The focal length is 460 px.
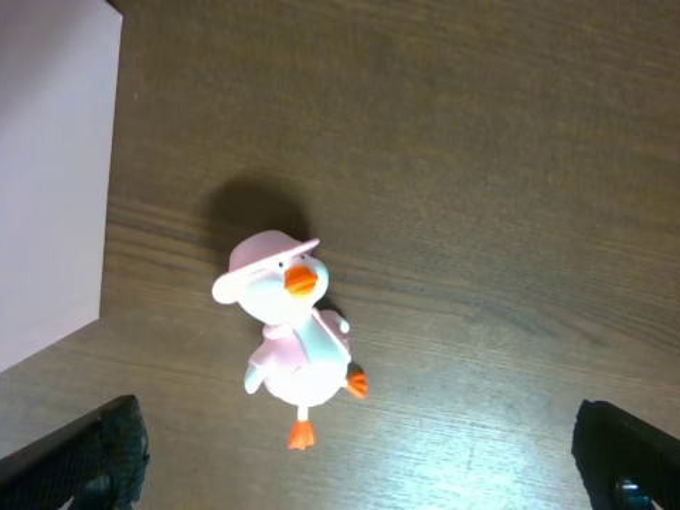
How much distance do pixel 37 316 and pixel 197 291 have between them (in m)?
0.094

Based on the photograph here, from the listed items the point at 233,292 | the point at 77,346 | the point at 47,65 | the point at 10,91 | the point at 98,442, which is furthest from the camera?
the point at 77,346

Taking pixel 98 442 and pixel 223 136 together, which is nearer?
pixel 98 442

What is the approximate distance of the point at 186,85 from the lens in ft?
0.934

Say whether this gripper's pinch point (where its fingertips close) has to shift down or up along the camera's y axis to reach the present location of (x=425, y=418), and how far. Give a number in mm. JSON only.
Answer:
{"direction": "down", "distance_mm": 79}

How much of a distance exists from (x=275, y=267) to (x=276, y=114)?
0.336 ft

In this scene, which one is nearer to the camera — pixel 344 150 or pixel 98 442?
pixel 98 442

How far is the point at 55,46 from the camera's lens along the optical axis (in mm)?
210

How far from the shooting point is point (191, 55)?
283 mm

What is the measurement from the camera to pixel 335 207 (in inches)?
11.65

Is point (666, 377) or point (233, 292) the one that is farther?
point (666, 377)

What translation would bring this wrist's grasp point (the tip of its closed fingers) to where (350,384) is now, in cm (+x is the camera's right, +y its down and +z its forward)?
(0.2, 5.0, 20.6)

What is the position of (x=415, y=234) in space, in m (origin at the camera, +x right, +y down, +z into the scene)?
(0.050, -0.013, 0.299)

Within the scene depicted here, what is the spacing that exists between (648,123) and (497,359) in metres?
0.187

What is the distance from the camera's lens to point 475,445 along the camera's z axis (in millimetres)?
319

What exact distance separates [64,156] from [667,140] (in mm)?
361

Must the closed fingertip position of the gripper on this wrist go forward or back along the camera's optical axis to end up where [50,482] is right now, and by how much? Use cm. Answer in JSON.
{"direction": "back", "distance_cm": 2.6}

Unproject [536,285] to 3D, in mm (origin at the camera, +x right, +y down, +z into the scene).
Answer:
(134, 21, 305)

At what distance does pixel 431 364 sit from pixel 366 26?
0.732 ft

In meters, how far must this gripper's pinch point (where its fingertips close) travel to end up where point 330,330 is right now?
0.176

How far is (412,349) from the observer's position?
30.9 centimetres

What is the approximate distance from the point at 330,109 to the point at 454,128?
7.9cm

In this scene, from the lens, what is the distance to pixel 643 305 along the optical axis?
12.16 inches

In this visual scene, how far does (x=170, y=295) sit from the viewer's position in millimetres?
301

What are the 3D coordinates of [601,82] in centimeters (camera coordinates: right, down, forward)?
(17.1, -11.3, 28.9)

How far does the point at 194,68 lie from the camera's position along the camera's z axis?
0.284m

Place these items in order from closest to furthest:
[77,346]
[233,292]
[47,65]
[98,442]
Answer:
[98,442], [47,65], [233,292], [77,346]
